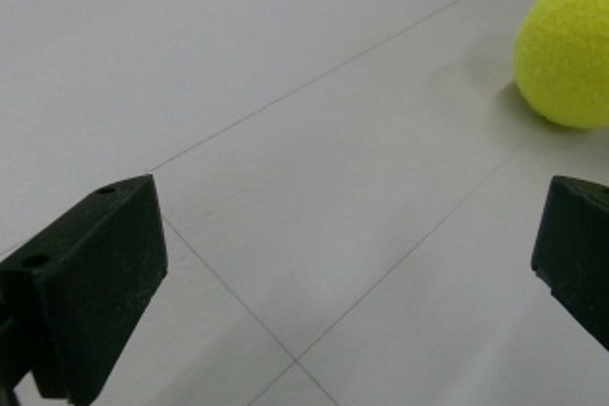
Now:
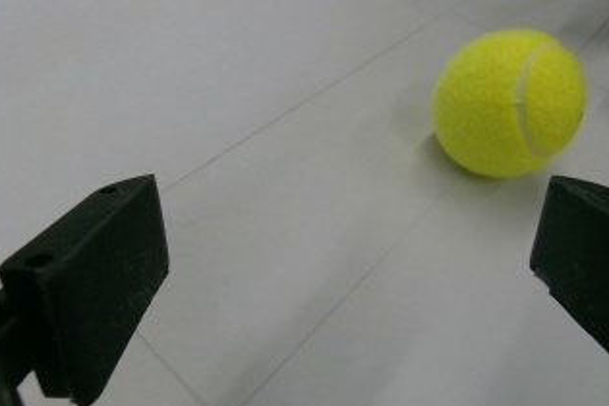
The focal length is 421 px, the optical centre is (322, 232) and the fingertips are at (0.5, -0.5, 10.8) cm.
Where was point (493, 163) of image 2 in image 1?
[586, 108]
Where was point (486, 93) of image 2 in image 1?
[587, 25]
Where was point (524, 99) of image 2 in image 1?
out of view
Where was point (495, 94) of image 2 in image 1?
[598, 25]
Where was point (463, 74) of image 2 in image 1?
[559, 6]
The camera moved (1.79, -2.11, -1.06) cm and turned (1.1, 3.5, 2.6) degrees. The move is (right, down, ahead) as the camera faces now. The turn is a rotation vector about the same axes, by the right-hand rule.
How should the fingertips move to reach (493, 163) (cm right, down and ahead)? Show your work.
Same point in image 1: (586, 108)
Lens distortion: small
Without the rotation = (586, 108) rotated by (-1.1, -3.5, -2.6) degrees = (545, 110)
Shift in y = 110 - 163 = -53 px
Pixels from centre = 110 - 232 = -122 px
Depth = (focal length * move down - pixels from centre * move ahead) / shift = (421 * (-2.11) - (-122) * (-1.06)) / (-53) = (-888.31 - 129.32) / (-53) = -1017.63 / (-53) = 19.2 cm
Right of the camera = (x - centre x) * depth / focal length = (493 - 322) * 19.2 / 421 = 7.8 cm
Down from the camera = (y - centre y) * depth / focal length = (163 - 232) * 19.2 / 421 = -3.1 cm
From the fingertips = (right, down, depth) - fingertips = (7.8, -3.1, 19.2) - (0.5, -0.5, 10.8) = (7.3, -2.6, 8.4) cm
Between the fingers? no
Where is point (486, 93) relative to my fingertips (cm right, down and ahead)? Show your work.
Same point in image 1: (587, 25)
Lens distortion: small
Without the rotation = (587, 25) rotated by (-1.1, -3.5, -2.6) degrees = (541, 31)
Shift in y = 31 - 93 = -62 px
Pixels from centre = 31 - 232 = -201 px
Depth = (focal length * move down - pixels from centre * move ahead) / shift = (421 * (-2.11) - (-201) * (-1.06)) / (-62) = (-888.31 - 213.06) / (-62) = -1101.37 / (-62) = 17.8 cm
Right of the camera = (x - centre x) * depth / focal length = (486 - 322) * 17.8 / 421 = 6.9 cm
Down from the camera = (y - centre y) * depth / focal length = (93 - 232) * 17.8 / 421 = -5.9 cm
From the fingertips = (right, down, depth) - fingertips = (6.9, -5.9, 17.8) - (0.5, -0.5, 10.8) = (6.4, -5.4, 7.0) cm
Between the fingers? no
